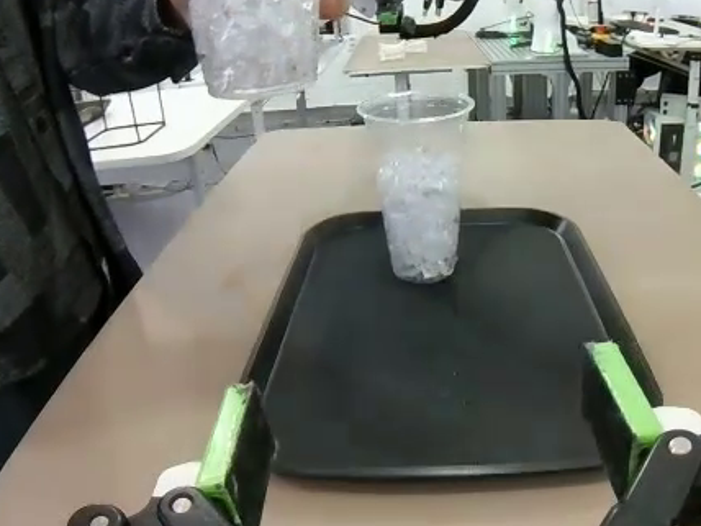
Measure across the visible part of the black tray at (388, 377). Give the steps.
True size ≈ 26.5 cm
Edge pixels: (256, 350), (633, 337)
Size in pixels = √((633 - 256)² + (350 - 337)²) = 377 px
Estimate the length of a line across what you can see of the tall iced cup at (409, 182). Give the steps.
True size ≈ 15.8 cm
Edge pixels: (403, 280), (416, 92)
Size in pixels = √((416 - 403)² + (280 - 92)²) = 188 px
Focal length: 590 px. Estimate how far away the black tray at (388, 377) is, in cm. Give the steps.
Depth = focal length × true size / size in pixels = 590 × 26.5 / 377 = 41.5 cm
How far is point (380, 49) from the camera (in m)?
2.495
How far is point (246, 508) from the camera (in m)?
0.109
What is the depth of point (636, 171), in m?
0.714
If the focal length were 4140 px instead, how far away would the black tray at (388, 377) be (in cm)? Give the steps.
Depth = focal length × true size / size in pixels = 4140 × 26.5 / 377 = 291.0 cm
